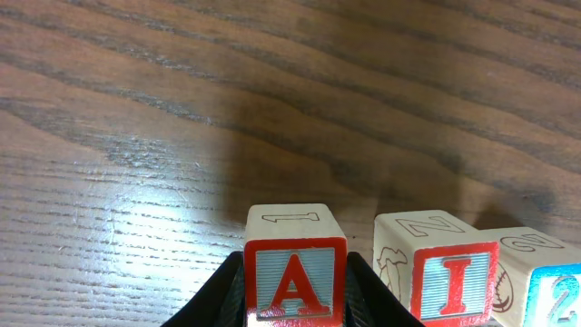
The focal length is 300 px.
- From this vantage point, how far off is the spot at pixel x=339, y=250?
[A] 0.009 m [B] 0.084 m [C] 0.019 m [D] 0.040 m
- B
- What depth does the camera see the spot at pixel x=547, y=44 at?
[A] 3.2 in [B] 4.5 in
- B
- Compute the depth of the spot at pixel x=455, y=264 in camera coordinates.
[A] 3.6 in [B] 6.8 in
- A
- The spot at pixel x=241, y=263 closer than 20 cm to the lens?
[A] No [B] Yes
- B
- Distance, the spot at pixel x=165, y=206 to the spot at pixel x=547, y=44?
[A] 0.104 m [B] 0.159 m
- B
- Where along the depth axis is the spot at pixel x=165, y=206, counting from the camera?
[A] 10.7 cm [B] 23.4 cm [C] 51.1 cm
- A
